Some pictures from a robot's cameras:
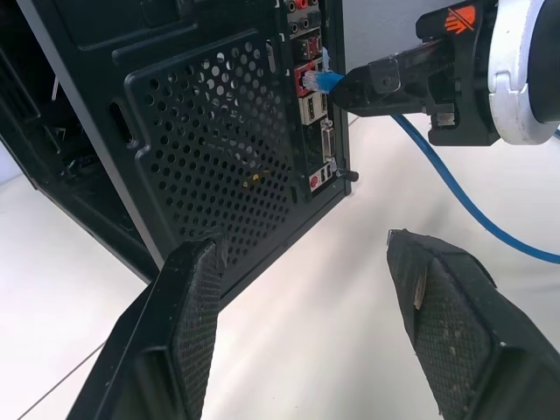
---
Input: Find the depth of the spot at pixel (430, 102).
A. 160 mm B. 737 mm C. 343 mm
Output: A
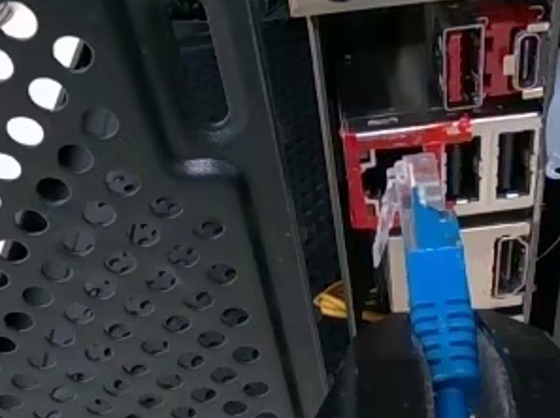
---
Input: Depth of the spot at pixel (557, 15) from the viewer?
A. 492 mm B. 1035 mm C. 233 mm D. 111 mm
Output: D
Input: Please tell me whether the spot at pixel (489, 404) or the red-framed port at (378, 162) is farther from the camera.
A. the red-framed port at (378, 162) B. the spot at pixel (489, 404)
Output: A
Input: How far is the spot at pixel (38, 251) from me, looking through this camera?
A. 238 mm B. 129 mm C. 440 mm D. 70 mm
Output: B
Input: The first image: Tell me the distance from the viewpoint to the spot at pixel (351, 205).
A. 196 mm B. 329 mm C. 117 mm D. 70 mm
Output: B
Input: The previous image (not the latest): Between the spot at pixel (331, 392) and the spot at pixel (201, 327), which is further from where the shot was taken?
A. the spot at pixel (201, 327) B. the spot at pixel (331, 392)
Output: B
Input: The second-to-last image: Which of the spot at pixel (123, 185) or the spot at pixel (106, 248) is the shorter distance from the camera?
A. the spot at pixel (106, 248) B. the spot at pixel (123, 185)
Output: B
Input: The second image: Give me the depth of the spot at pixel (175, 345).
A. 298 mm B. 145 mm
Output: B
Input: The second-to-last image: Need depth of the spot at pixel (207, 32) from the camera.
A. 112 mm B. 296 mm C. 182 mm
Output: C
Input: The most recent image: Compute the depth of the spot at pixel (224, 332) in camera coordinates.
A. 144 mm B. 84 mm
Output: A
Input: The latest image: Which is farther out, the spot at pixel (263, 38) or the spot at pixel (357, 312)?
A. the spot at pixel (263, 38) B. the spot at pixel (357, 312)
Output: B
